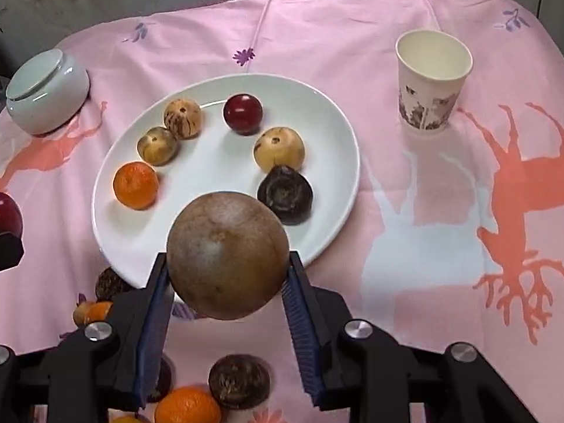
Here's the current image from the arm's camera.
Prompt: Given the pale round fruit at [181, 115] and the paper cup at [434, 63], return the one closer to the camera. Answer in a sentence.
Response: Looking at the pale round fruit at [181, 115] and the paper cup at [434, 63], the camera sits closer to the paper cup.

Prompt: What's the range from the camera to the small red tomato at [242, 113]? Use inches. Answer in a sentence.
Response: The z-distance from the camera to the small red tomato at [242, 113] is 14.2 inches.

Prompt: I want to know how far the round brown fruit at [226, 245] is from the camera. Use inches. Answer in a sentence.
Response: The z-distance from the camera to the round brown fruit at [226, 245] is 4.0 inches.

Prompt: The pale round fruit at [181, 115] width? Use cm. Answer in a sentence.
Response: Edge to edge, the pale round fruit at [181, 115] spans 4.2 centimeters.

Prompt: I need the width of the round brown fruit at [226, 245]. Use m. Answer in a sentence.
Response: The width across the round brown fruit at [226, 245] works out to 0.037 meters.

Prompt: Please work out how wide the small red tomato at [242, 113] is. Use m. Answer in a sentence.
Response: To grasp the small red tomato at [242, 113], the gripper must open about 0.041 meters.

